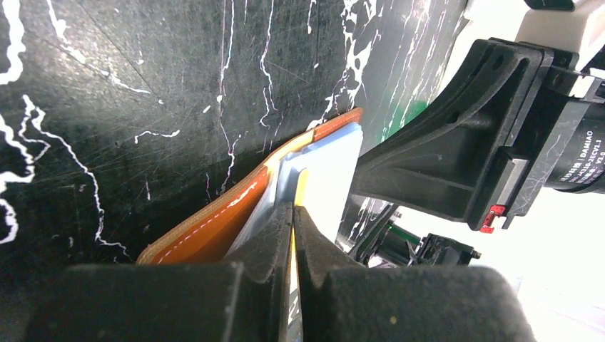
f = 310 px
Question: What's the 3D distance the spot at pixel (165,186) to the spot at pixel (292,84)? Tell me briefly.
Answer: Approximately 2.5 inches.

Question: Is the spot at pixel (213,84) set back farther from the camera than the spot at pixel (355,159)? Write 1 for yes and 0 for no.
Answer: 0

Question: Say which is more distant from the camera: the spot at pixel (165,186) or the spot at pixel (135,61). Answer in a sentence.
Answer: The spot at pixel (165,186) is the farther one.

